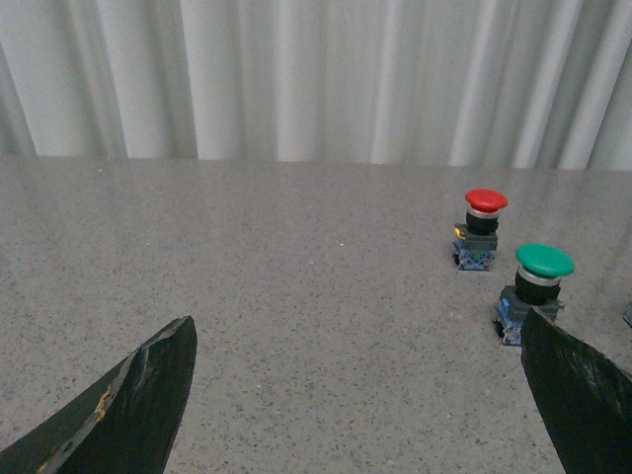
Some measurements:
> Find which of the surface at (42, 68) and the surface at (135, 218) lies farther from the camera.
the surface at (42, 68)
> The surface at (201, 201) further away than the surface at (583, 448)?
yep
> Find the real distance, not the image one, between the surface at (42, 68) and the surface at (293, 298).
around 61.7 cm
